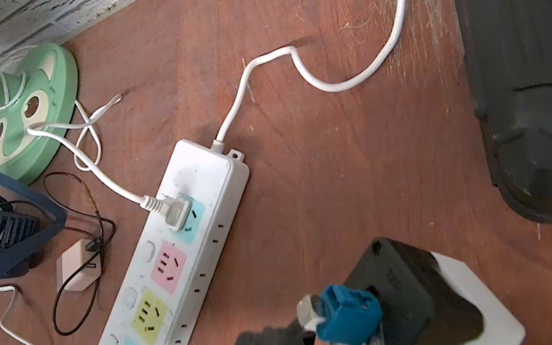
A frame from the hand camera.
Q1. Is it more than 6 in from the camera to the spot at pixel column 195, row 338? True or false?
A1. True

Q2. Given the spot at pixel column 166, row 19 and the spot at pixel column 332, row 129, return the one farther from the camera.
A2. spot at pixel column 166, row 19

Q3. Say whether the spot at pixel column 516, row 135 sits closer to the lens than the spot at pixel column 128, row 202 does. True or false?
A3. True

